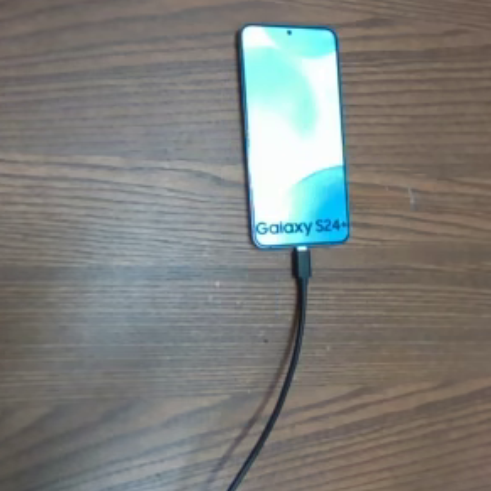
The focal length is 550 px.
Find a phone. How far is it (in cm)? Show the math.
Pixel: (291, 63)
Edge pixels: (244, 138), (344, 131)
Apparent size = √((344 - 244)² + (138 - 131)²) = 100 px
Actual size ≈ 7.6 cm
Distance from the camera = focal length · actual size / apparent size = 550 · 7.6 / 100 = 41.8 cm
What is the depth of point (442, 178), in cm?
43.6
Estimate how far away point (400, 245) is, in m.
0.43
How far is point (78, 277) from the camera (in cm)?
36.3
